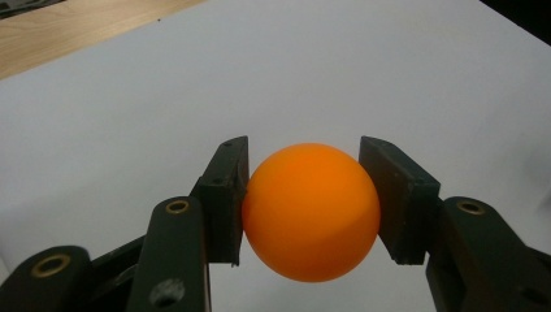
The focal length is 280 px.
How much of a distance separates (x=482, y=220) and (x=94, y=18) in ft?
1.301

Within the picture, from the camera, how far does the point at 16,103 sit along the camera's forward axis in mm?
237

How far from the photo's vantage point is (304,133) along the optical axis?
10.21 inches

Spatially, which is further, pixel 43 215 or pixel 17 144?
pixel 17 144

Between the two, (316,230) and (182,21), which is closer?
(316,230)

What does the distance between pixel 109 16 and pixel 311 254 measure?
368mm

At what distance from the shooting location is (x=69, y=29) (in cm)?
30.6

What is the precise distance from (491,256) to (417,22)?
37.8cm

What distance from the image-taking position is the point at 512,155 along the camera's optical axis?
280mm

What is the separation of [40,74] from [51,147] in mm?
79

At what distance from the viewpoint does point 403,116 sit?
0.284 m

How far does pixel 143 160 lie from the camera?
0.228 meters

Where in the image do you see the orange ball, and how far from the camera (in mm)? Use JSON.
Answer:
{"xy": [311, 211], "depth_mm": 76}

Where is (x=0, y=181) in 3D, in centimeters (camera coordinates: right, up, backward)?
(-20.4, -1.9, -20.8)

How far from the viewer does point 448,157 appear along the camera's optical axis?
270 mm

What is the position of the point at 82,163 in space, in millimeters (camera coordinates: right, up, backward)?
(-152, -5, -221)

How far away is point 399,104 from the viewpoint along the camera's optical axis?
0.290 meters

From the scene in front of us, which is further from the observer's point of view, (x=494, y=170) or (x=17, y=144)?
(x=494, y=170)
